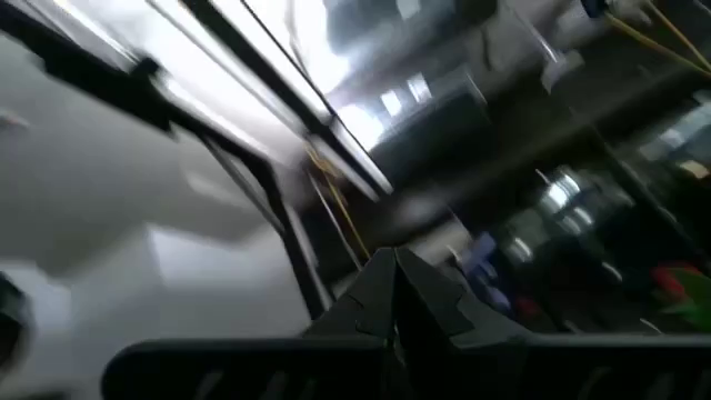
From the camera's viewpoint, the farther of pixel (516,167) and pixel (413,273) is pixel (516,167).
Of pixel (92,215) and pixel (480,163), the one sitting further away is pixel (480,163).
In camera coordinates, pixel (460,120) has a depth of 2.67 m.
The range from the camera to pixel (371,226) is 2.87 m.
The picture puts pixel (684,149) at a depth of 2.67 m.
